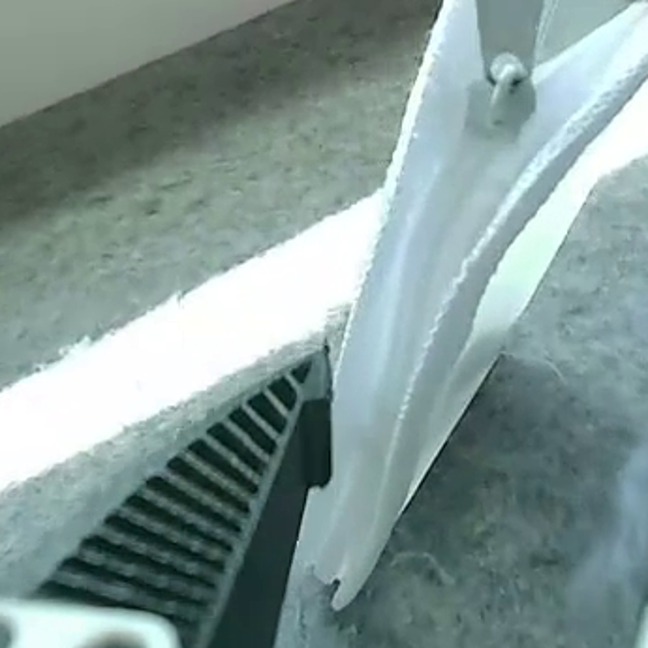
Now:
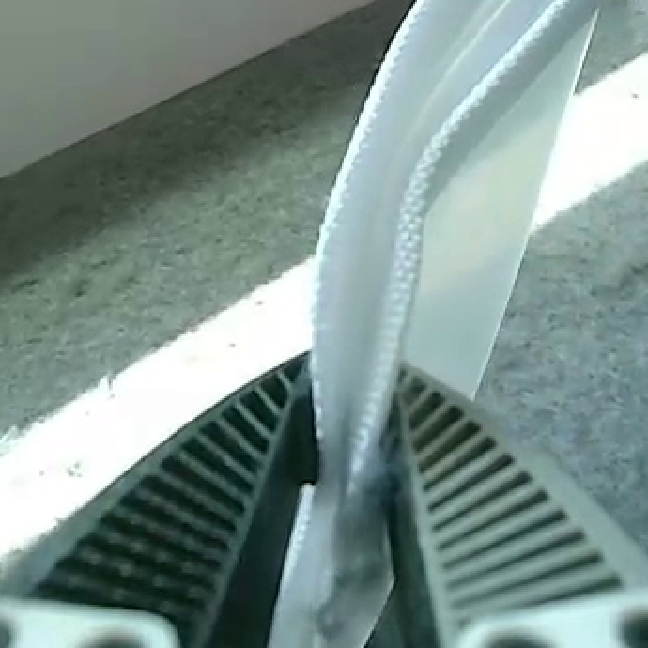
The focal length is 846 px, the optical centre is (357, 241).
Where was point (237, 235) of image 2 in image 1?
[307, 165]
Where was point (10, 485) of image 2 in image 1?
[83, 392]
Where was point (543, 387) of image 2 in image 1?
[610, 334]
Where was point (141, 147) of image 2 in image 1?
[214, 70]
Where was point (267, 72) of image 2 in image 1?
[342, 0]
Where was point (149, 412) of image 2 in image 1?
[217, 332]
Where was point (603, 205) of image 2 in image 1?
out of view
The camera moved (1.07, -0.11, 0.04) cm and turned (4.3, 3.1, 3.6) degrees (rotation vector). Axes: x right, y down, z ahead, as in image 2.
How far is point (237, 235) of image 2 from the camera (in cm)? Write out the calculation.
In image 1: (307, 165)
Lens distortion: small
Corrected for the turn = (307, 165) rotated by (-4.3, -3.1, -3.6) degrees = (258, 233)
Disparity in x = 258 - 237 = 21 px
Pixels from centre = 258 - 357 = -99 px
Depth = (focal length * move right - pixels from centre * move ahead) / disparity = (846 * 1.07 - (-99) * 0.04) / 21 = (905.22 - (-3.96)) / 21 = 909.18 / 21 = 43.3 cm
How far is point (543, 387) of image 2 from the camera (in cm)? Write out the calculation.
In image 1: (610, 334)
Lens distortion: small
Corrected for the turn = (610, 334) rotated by (-4.3, -3.1, -3.6) degrees = (570, 382)
Disparity in x = 570 - 543 = 27 px
Pixels from centre = 570 - 357 = 213 px
Depth = (focal length * move right - pixels from centre * move ahead) / disparity = (846 * 1.07 - 213 * 0.04) / 27 = (905.22 - 8.52) / 27 = 896.7 / 27 = 33.2 cm
